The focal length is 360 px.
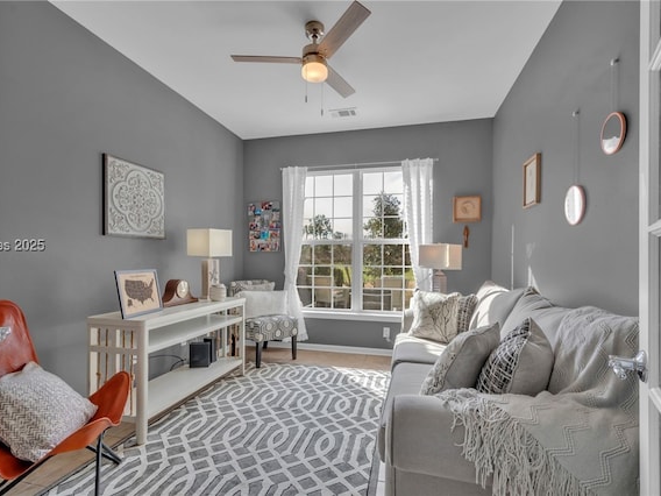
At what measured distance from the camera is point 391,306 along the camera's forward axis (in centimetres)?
438

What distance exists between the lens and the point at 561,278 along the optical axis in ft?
7.32

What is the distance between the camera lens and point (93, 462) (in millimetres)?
1981

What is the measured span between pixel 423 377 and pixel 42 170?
260 centimetres

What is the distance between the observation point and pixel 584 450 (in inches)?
42.0

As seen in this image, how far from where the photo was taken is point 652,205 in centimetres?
72

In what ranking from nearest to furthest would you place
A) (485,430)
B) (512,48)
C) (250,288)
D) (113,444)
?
1. (485,430)
2. (113,444)
3. (512,48)
4. (250,288)

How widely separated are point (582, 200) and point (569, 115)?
55 cm

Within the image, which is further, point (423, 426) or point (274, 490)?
point (274, 490)

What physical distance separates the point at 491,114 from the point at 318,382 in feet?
11.0

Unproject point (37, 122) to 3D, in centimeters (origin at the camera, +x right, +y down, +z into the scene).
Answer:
(-177, -76, 215)

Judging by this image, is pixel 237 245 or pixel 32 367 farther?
pixel 237 245

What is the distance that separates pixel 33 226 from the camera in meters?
2.12

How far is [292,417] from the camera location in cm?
256

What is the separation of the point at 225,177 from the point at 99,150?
5.85 feet

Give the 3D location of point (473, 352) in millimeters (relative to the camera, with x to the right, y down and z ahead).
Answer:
(592, 433, 1499)

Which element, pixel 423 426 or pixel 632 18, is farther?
pixel 632 18

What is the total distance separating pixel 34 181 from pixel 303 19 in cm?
194

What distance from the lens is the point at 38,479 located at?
1.82m

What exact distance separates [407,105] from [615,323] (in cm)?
299

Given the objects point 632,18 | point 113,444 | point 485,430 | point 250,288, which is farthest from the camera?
point 250,288

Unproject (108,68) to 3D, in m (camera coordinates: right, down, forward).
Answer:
(-1.65, -1.34, 2.65)

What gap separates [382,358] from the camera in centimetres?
412
